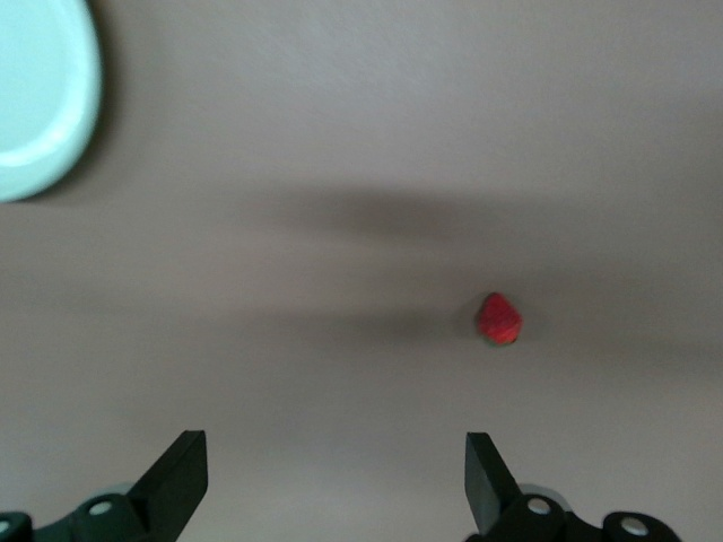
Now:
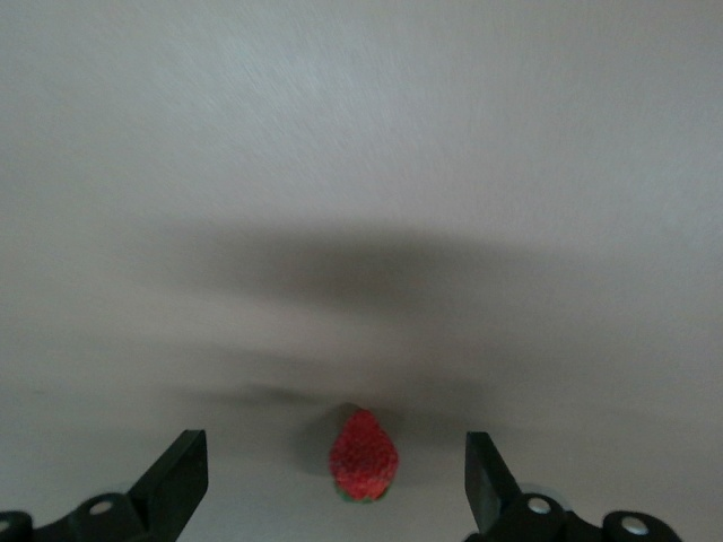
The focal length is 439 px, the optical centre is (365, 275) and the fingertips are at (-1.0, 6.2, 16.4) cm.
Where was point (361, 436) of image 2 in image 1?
[500, 307]
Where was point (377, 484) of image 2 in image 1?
[513, 333]
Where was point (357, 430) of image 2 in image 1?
[497, 305]
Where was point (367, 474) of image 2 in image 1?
[507, 327]
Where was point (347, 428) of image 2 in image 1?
[488, 304]
